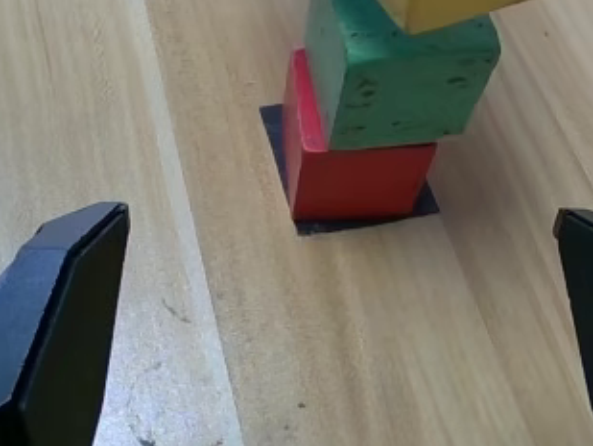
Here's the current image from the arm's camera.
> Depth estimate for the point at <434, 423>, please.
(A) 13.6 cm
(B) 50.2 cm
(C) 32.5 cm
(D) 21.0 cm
(D)
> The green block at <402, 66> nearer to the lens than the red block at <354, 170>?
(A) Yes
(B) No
(A)
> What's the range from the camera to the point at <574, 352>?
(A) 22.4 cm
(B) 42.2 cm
(A)
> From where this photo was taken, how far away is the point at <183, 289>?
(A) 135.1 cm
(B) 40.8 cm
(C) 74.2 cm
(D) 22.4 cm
(D)
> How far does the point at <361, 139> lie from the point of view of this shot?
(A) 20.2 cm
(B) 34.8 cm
(A)
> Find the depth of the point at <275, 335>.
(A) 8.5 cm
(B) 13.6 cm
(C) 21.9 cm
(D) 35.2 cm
(C)
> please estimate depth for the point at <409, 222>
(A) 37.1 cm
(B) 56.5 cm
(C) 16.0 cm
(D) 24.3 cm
(D)
